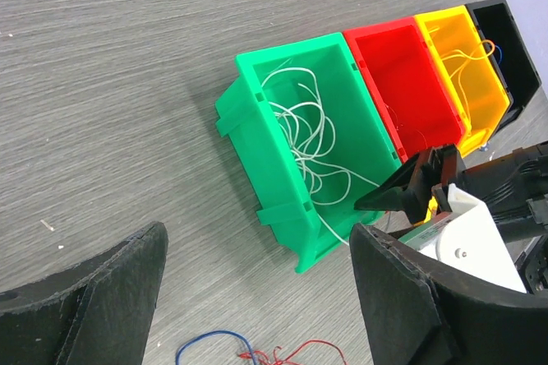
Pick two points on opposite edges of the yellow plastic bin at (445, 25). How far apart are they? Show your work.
Physical span ≈ 17.9 cm
Opposite edges: (445, 9), (488, 138)
Apparent span = √((488 − 445)² + (138 − 9)²) = 136 px
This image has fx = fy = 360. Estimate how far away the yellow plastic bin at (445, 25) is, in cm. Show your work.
Depth = focal length × physical span ÷ apparent span = 360 × 17.9 ÷ 136 = 47.4 cm
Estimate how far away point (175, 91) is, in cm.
31.8
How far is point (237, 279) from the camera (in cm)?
31.1
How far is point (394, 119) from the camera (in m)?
0.442
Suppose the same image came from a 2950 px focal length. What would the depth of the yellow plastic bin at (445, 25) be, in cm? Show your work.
Depth = focal length × physical span ÷ apparent span = 2950 × 17.9 ÷ 136 = 388.3 cm
